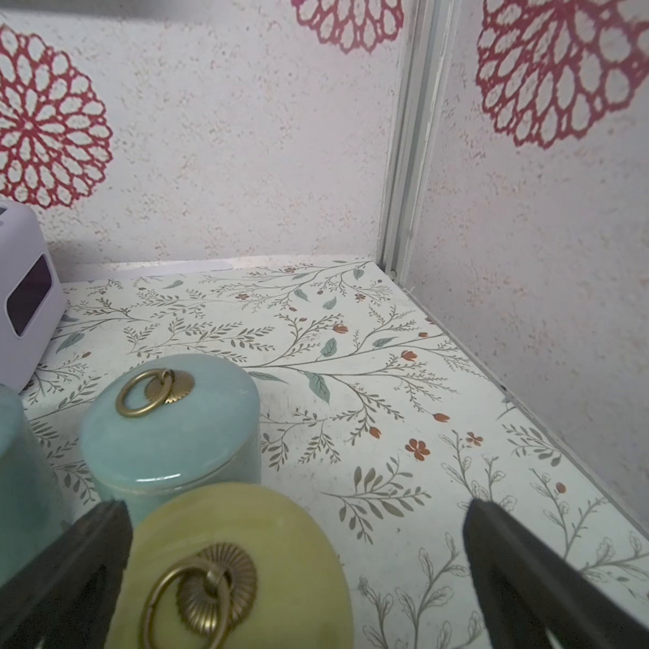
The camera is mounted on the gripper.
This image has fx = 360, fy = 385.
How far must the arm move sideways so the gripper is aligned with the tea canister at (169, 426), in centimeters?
Left by 5.4 cm.

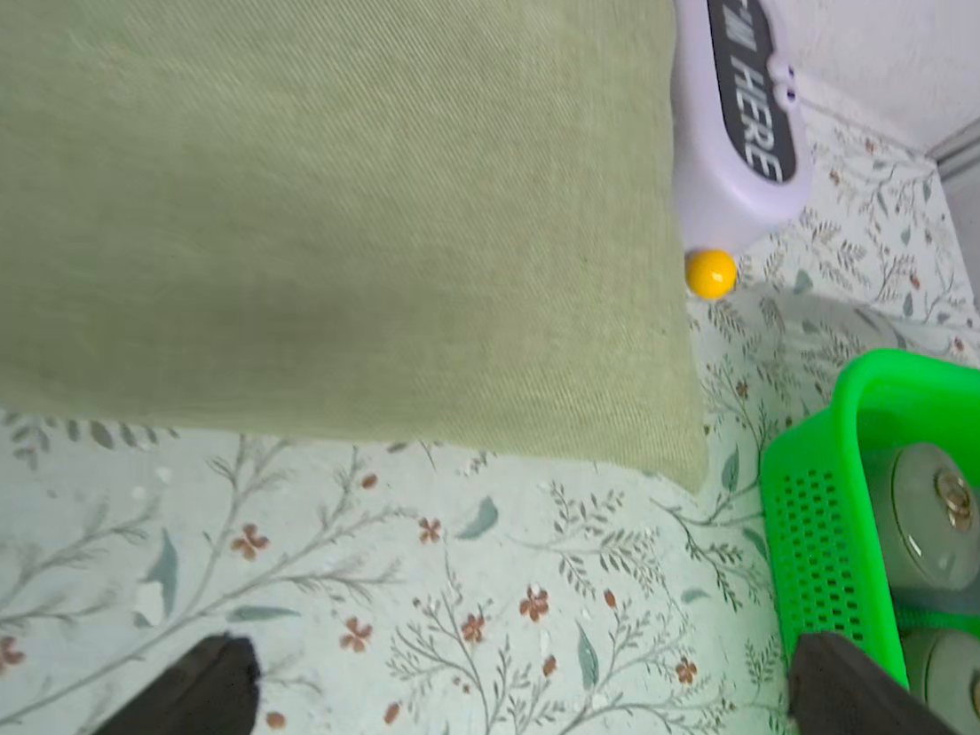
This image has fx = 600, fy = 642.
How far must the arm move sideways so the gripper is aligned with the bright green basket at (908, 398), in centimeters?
Right by 24.6 cm.

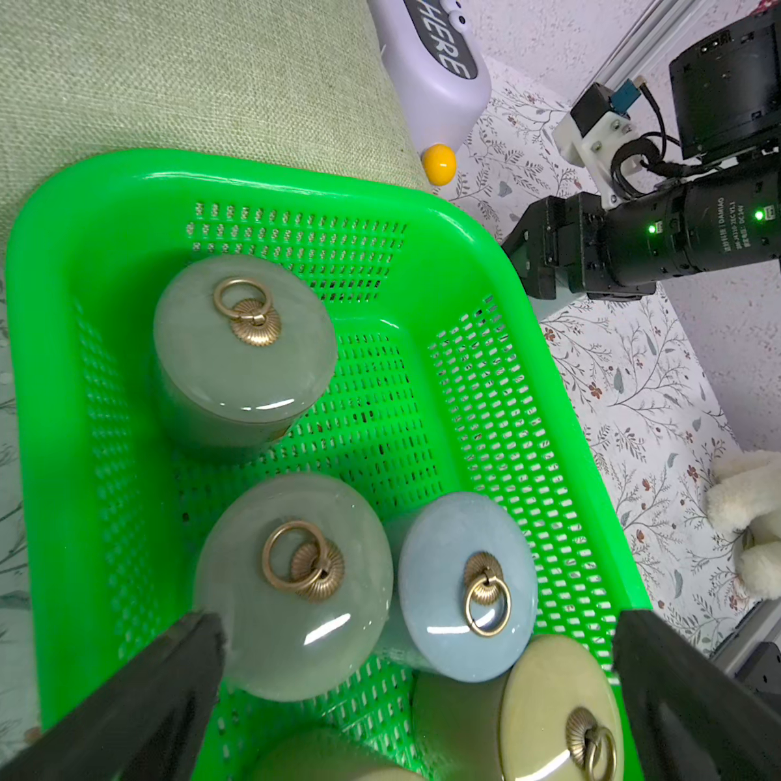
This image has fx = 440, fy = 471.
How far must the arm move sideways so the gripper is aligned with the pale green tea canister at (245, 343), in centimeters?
Left by 7.8 cm.

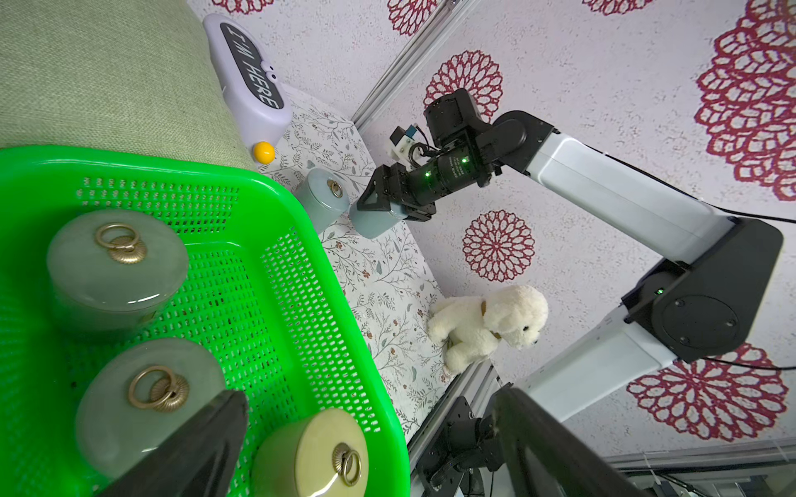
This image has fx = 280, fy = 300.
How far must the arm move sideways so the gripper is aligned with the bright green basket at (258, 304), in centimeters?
Left by 15.2 cm.

